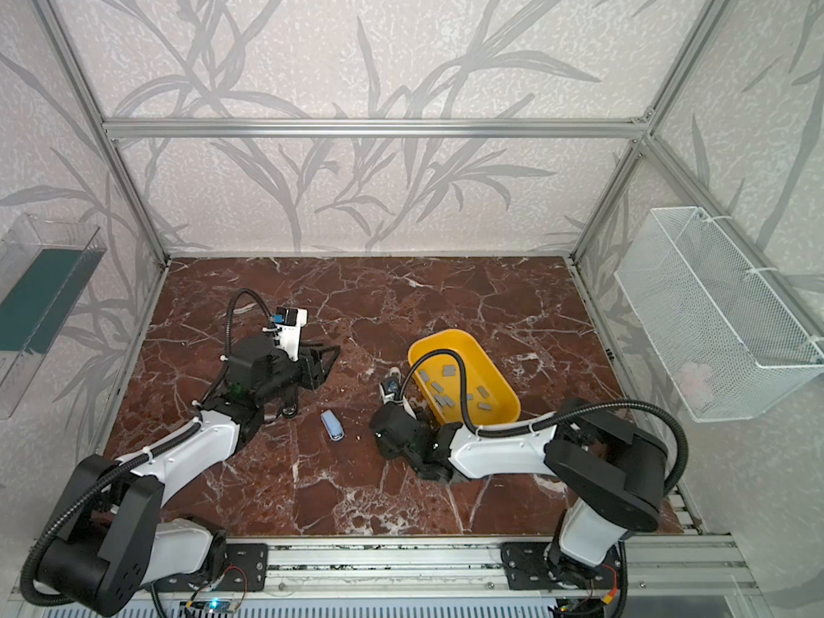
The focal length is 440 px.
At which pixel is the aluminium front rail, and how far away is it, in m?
(654, 565), 0.773 m
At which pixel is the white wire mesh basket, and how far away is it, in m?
(740, 362), 0.621 m
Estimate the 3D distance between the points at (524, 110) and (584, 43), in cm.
15.6
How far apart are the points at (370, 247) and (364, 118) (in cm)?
39.4
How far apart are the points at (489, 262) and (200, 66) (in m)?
0.85
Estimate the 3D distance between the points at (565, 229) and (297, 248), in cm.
75.6
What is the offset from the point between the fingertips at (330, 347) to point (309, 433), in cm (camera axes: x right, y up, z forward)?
-4.8, -18.9, 6.3
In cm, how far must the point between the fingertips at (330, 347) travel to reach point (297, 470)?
25.5
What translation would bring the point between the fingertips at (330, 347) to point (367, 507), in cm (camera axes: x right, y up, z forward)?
6.9, -29.7, -2.7
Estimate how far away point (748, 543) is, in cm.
76.1
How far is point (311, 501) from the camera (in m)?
0.83
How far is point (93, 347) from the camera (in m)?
0.97
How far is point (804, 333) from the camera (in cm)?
62.6
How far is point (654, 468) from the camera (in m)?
0.47
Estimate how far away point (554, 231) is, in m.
1.22
